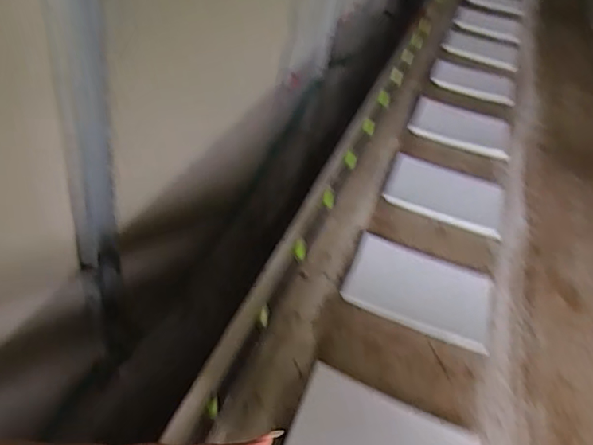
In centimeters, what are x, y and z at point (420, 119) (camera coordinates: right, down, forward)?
(34.7, -29.0, 144.8)

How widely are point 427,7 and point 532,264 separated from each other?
132.6cm

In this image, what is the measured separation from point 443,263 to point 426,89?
0.711 metres

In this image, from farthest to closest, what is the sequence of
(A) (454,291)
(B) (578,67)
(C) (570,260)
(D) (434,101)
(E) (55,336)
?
1. (B) (578,67)
2. (D) (434,101)
3. (C) (570,260)
4. (A) (454,291)
5. (E) (55,336)

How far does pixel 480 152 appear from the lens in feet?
4.527

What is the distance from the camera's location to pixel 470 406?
822mm

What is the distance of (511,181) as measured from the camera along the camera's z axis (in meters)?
1.306

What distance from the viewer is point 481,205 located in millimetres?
1204

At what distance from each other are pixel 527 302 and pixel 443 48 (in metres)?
1.114

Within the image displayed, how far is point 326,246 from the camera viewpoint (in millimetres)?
1042

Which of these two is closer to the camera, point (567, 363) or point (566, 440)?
point (566, 440)

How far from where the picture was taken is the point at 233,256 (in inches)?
61.03

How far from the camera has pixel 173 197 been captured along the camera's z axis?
4.118 feet

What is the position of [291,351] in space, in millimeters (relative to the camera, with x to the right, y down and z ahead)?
(-9, 220, 851)

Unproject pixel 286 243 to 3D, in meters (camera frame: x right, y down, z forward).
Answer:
(-0.021, 0.044, 1.026)

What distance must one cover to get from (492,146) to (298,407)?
3.054 feet

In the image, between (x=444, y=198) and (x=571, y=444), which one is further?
(x=444, y=198)

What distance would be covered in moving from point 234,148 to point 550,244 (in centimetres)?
83.0

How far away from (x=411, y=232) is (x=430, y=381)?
1.233 feet

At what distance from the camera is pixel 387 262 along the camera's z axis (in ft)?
3.371

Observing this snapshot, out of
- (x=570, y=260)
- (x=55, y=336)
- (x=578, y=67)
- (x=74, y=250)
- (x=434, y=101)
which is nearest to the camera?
(x=74, y=250)

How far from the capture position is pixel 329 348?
87.9 centimetres

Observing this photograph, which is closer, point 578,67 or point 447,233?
point 447,233
